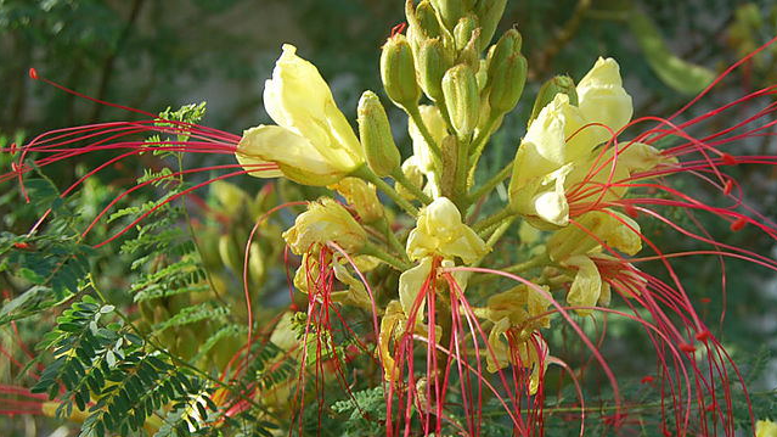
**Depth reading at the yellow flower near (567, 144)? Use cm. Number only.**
22.7

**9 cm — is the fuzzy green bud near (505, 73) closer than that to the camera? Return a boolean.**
False

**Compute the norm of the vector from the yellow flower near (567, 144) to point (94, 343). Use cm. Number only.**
10.7

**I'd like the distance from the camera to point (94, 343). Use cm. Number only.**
20.7

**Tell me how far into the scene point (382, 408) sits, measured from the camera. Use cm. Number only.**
22.4

